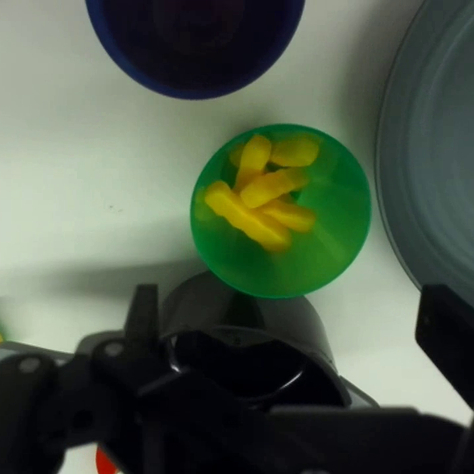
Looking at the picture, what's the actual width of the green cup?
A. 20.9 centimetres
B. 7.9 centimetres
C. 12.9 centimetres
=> B
